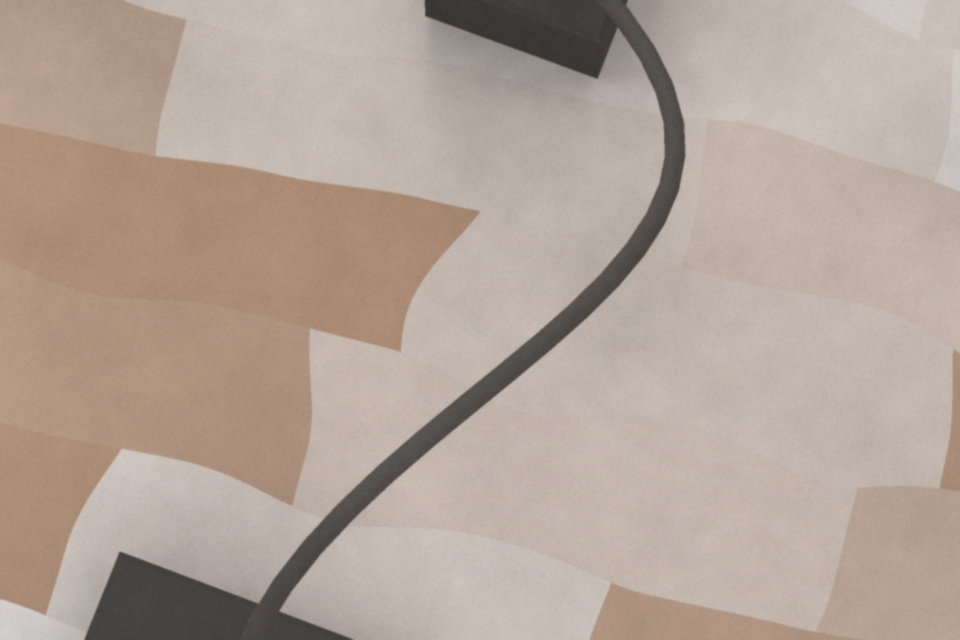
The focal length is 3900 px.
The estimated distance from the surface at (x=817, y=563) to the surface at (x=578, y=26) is one hundred seventy-eight millimetres.
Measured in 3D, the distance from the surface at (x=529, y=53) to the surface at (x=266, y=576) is one hundred eighty-two millimetres.
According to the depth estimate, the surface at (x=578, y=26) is one thousand one hundred seventy-three millimetres from the camera.
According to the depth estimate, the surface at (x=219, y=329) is one thousand one hundred ninety-four millimetres from the camera.
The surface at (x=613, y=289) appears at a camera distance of nine hundred eighty-three millimetres.
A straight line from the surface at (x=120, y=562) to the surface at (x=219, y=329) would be eighty-eight millimetres long.
